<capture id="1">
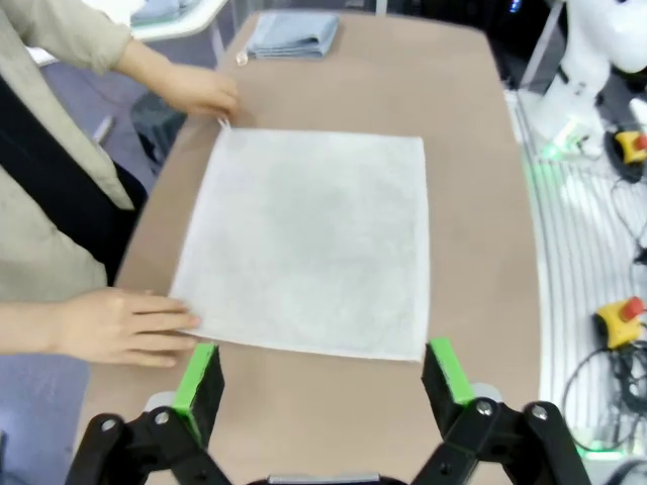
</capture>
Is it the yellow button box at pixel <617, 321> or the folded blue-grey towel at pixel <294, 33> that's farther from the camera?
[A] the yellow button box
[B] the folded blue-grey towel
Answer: B
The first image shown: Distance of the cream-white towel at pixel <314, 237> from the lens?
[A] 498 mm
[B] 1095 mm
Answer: A
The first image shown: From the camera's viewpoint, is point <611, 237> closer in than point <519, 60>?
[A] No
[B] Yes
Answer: B
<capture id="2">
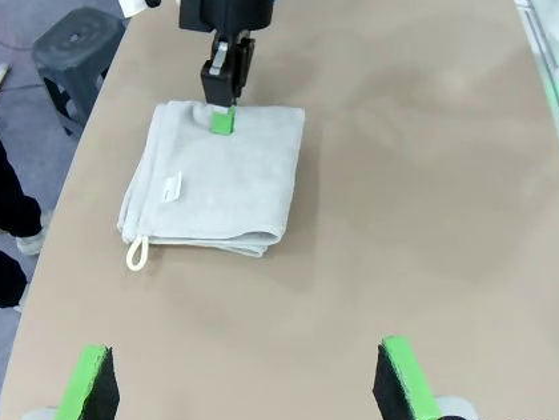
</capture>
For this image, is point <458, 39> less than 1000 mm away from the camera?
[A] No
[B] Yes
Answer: B
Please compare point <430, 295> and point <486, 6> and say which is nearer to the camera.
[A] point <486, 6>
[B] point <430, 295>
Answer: B
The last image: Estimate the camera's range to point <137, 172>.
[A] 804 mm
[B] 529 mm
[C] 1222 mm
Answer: B
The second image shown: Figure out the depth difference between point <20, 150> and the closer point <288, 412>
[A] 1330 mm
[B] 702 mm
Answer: A
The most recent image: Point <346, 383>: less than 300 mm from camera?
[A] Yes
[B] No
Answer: B
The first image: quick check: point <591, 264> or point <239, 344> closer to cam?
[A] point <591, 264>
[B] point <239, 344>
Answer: B
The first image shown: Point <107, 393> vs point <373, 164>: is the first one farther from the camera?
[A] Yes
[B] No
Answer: B
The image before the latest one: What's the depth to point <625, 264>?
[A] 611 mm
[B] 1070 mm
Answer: A
